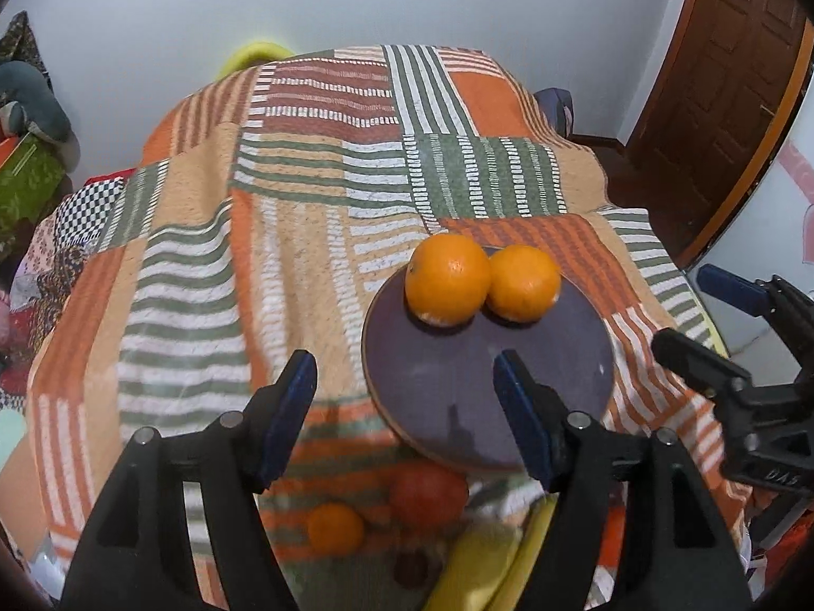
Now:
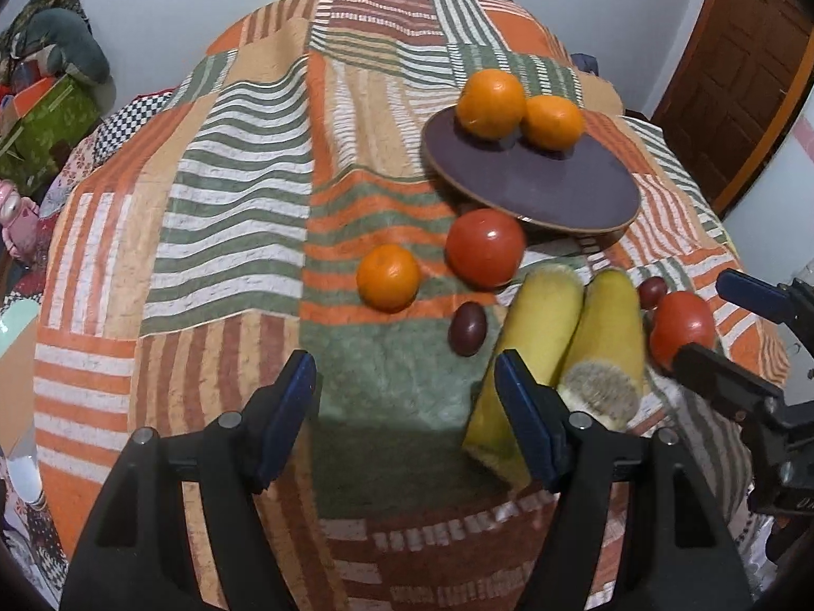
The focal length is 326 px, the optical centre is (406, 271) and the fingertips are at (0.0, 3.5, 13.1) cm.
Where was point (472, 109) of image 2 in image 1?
[424, 297]
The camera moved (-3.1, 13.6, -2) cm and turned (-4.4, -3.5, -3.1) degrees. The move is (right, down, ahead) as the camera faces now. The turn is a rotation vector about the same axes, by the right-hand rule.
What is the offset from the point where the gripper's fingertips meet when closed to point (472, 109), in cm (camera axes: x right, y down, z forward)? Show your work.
Match in image 1: (424, 297)
Lens distortion: too large to triangulate
Depth by eye ≈ 23.4 cm
Right of the camera ≈ 5.3 cm
Down from the camera ≈ -13.0 cm
From the fingertips = (right, down, depth) − fingertips = (5.3, -13.0, 23.4) − (0.0, 3.5, 13.1) = (5.3, -16.5, 10.3) cm
Between the fingers? no
